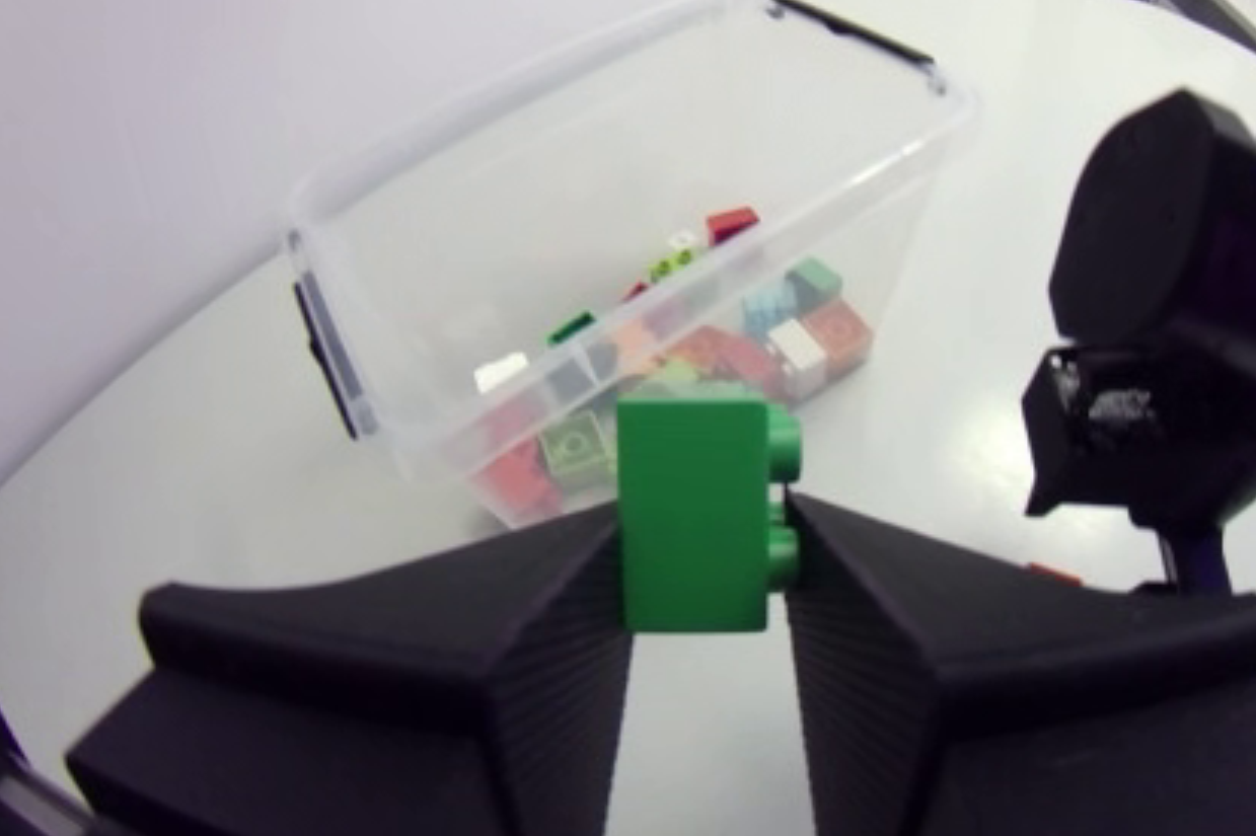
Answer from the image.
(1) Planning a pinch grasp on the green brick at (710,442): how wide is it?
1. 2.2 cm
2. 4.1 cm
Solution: 1.
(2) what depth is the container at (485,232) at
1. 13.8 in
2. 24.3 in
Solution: 1.
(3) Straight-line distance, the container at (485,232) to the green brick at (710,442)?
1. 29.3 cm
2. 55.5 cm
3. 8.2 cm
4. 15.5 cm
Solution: 1.
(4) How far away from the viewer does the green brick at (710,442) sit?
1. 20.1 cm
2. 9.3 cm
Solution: 2.
